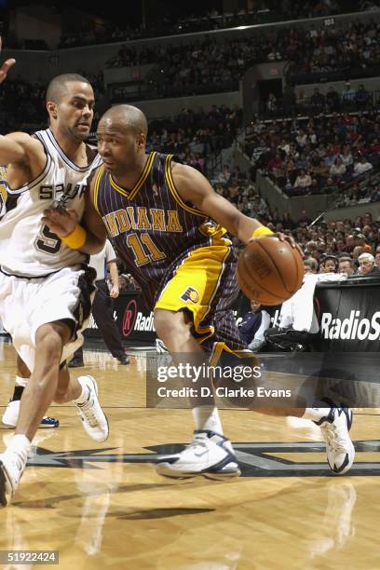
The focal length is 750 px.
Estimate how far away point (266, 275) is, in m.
3.000
